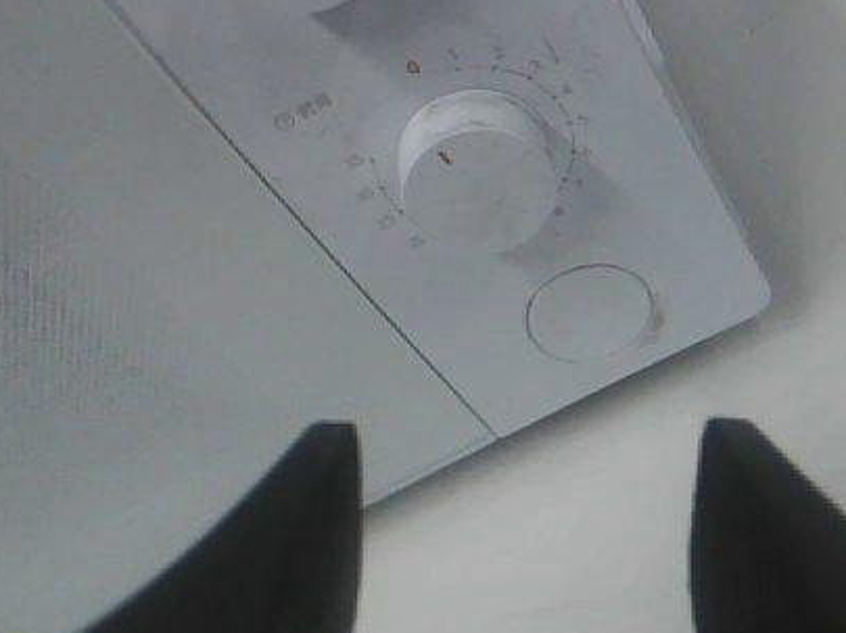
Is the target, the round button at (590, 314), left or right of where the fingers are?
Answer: right
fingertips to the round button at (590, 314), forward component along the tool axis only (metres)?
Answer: 0.160 m
